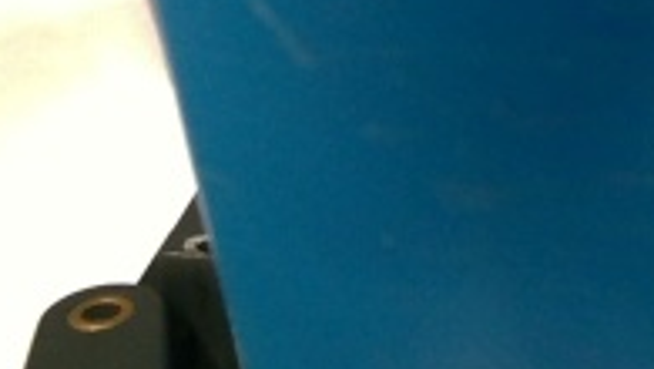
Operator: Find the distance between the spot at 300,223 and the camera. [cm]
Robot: 5.1cm from the camera.
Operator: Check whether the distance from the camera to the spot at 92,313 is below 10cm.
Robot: yes
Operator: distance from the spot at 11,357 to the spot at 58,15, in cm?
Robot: Looks like 22.4cm.
